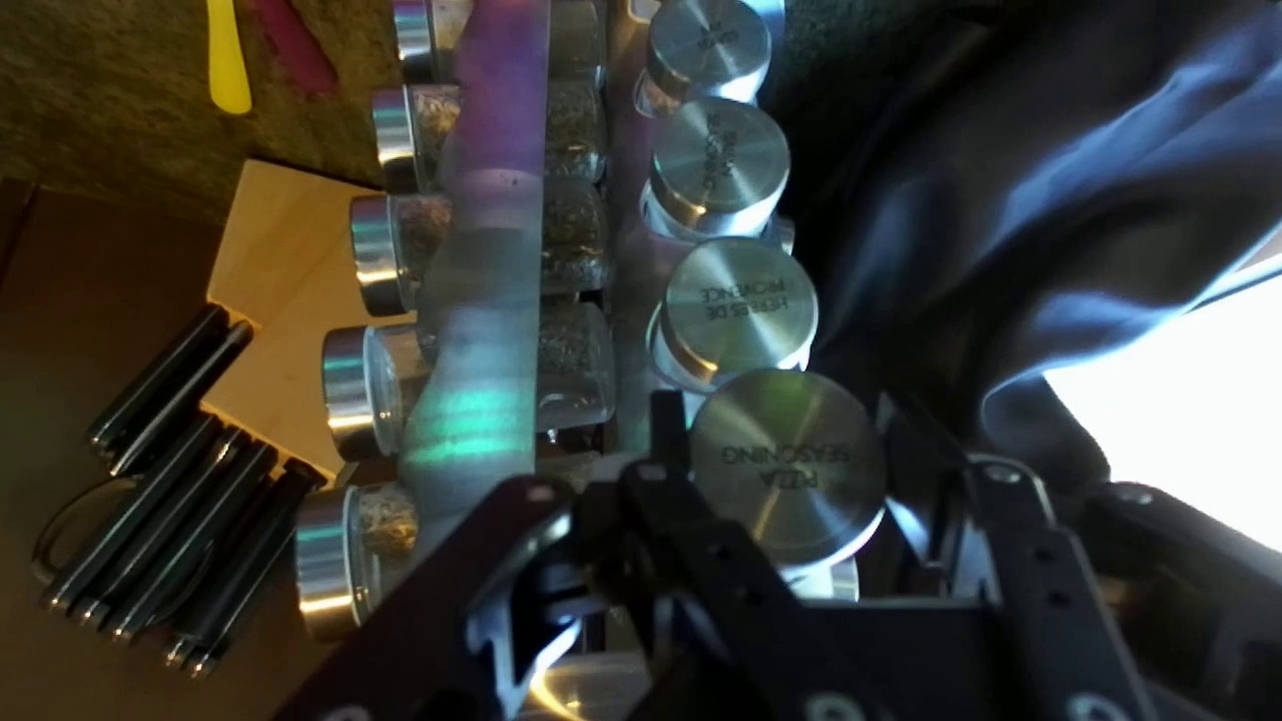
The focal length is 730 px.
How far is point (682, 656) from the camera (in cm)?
8.9
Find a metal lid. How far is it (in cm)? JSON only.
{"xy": [785, 444], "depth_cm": 15.5}
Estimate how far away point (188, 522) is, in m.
0.42
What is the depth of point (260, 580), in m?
0.45
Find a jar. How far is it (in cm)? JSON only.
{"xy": [394, 236], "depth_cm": 22.0}
